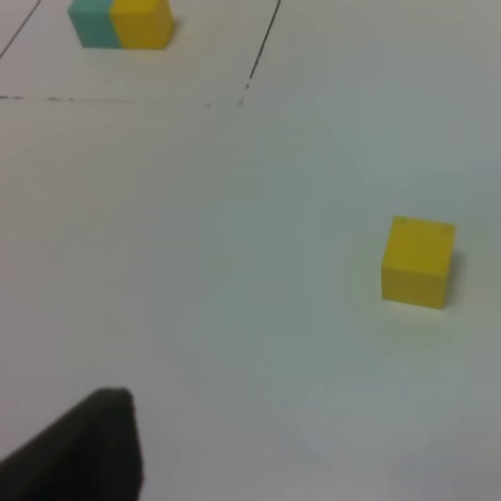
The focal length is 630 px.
the yellow cube near [419, 251] left-right relation to gripper = right
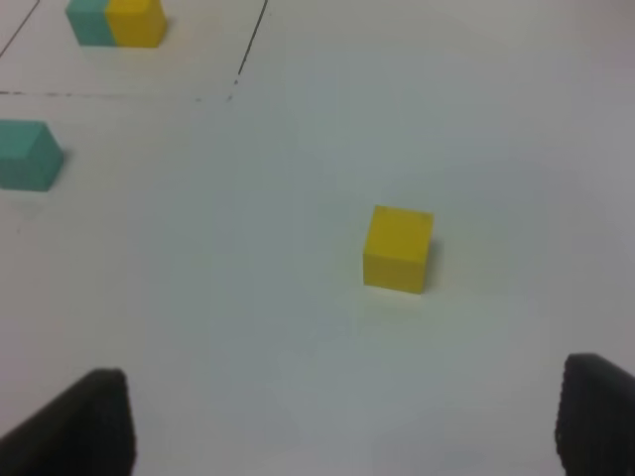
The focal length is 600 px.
the teal cube near [32, 158] left-right relation to gripper = left
